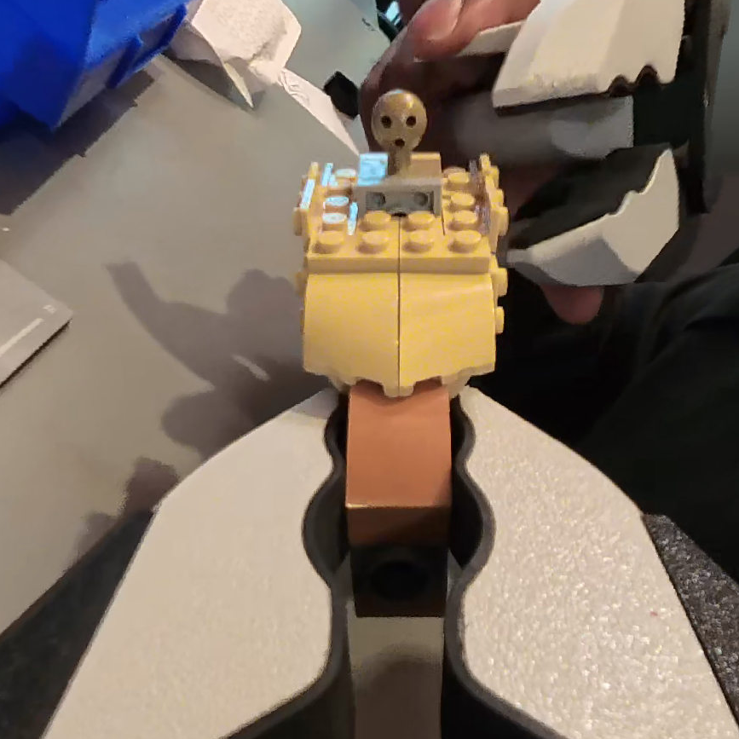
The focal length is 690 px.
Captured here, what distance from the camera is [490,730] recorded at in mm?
64

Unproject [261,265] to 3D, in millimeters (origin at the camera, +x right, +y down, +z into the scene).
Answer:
(-50, -46, 333)

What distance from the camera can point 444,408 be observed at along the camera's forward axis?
0.109 meters

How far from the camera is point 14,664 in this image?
0.232 feet

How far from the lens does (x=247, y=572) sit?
3.24 inches

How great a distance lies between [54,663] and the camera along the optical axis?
71 millimetres

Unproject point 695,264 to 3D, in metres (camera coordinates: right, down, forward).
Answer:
(0.389, -0.120, 0.820)

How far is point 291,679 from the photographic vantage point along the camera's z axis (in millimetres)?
68

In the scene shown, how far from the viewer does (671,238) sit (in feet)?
0.706

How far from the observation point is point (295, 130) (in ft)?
1.639

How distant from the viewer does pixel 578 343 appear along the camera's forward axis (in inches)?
15.36

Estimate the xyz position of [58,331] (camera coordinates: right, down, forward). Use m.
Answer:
(-0.091, -0.010, 0.211)
